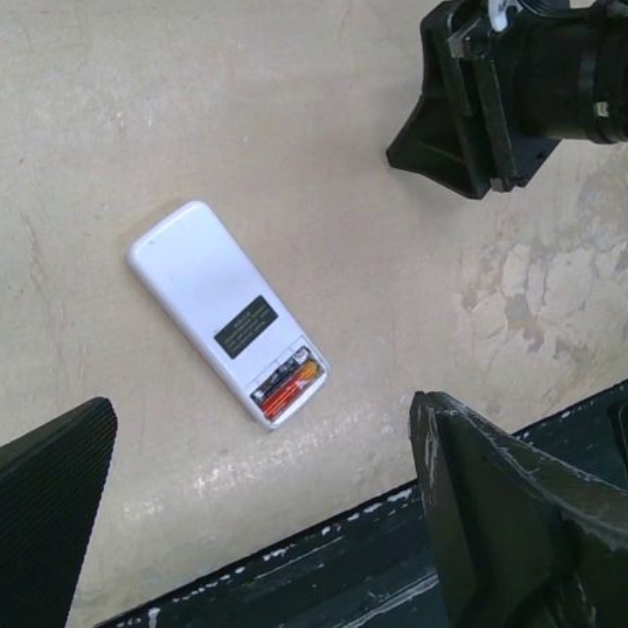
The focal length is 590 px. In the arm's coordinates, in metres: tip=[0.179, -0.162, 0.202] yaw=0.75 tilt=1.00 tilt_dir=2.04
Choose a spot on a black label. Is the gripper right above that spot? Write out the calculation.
Black label: pixel (255, 319)
Spot straight below the gripper: (144, 380)
Offset right in the image: about 0.058 m
Offset up in the image: about 0.034 m
Image right, in the arm's axes = (cos(yaw), sin(yaw)) = (cos(0.75), sin(0.75)) = (0.732, 0.682)
Image up, in the arm's axes = (-sin(yaw), cos(yaw)) = (-0.682, 0.732)
Move = offset right * image right + offset up * image up = 0.058 * (0.732, 0.682) + 0.034 * (-0.682, 0.732) = (0.019, 0.064) m
New position = tip + move = (0.179, -0.162) + (0.019, 0.064) = (0.198, -0.098) m
Length of the move = sqrt(0.019^2 + 0.064^2) = 0.067 m
Lined up (within 0.02 m)? 0.067 >= 0.02, so no
